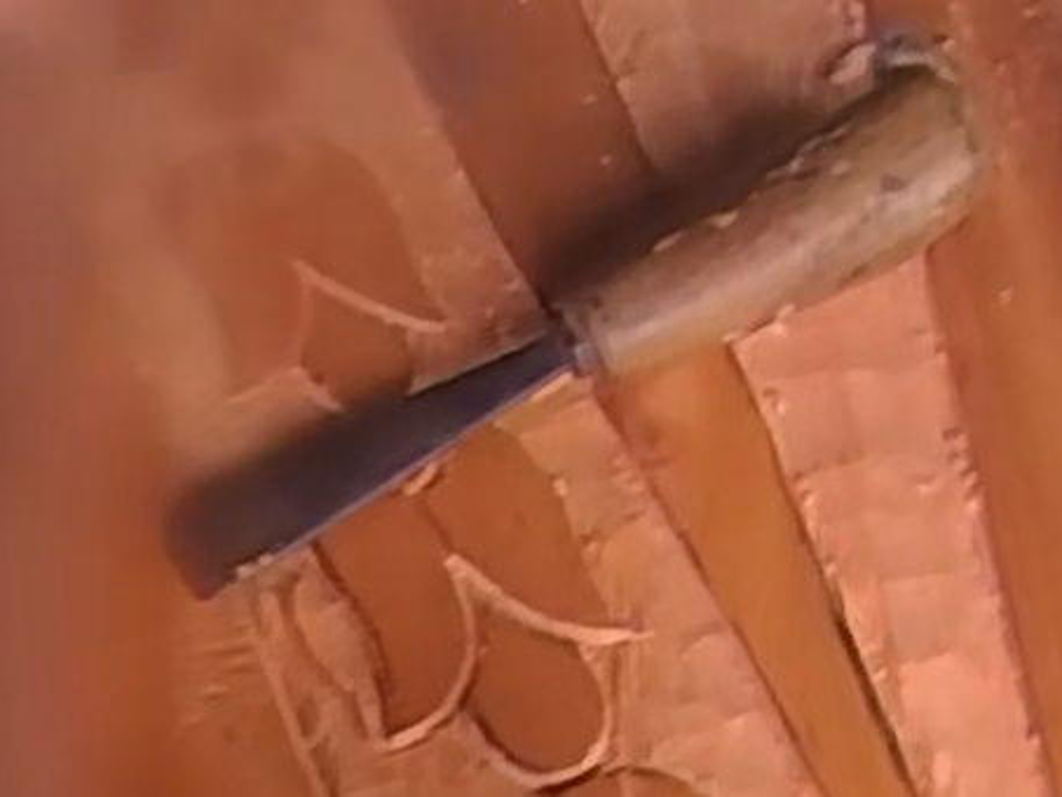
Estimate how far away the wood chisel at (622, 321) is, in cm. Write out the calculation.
Endpoints: (190, 592), (971, 123)
True size ≈ 20.1 cm
Size in the image = √((971 − 190)² + (592 − 123)²) = 911 px
Focal length ≈ 1710 px
Distance from the camera = focal length × true size / size in the image = 1710 × 20.1 / 911 = 37.7 cm
